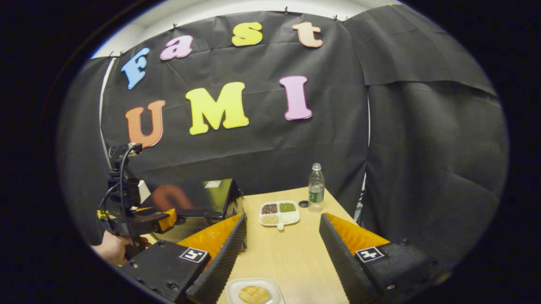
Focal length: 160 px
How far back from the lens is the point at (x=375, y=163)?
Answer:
The depth is 842 mm.
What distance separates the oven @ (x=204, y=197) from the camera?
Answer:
Around 418 mm.
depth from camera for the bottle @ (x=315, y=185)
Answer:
About 525 mm from the camera.
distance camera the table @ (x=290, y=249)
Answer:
Around 379 mm.
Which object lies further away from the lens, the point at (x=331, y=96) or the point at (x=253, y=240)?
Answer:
The point at (x=331, y=96) is further away.
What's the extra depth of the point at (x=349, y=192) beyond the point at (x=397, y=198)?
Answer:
362 mm.
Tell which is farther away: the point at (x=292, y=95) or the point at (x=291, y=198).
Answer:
The point at (x=292, y=95) sits farther back.
